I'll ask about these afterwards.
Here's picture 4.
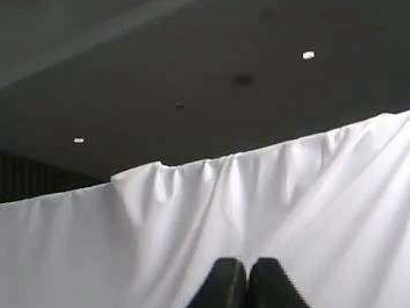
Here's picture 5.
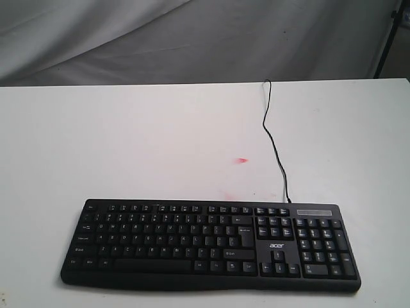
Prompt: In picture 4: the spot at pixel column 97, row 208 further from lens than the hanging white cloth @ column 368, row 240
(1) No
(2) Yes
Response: (2)

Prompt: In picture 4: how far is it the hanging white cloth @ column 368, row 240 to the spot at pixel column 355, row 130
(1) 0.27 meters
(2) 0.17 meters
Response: (1)

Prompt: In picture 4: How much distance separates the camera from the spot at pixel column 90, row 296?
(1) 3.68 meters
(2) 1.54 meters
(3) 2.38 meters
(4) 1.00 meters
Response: (2)

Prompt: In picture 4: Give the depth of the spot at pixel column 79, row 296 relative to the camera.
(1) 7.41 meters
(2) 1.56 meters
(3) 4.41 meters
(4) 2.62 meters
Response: (2)

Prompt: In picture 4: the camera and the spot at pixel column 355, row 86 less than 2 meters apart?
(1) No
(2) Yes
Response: (1)

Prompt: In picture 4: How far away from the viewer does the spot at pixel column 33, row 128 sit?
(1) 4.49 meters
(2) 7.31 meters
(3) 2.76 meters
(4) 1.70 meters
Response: (1)

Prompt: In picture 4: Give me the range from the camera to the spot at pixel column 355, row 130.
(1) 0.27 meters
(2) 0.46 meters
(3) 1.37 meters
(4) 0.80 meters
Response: (3)

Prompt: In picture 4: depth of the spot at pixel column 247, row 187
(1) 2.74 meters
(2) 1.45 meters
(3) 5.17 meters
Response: (2)

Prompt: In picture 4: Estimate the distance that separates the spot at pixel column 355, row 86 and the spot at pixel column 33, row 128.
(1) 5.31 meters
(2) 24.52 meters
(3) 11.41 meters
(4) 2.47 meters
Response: (4)

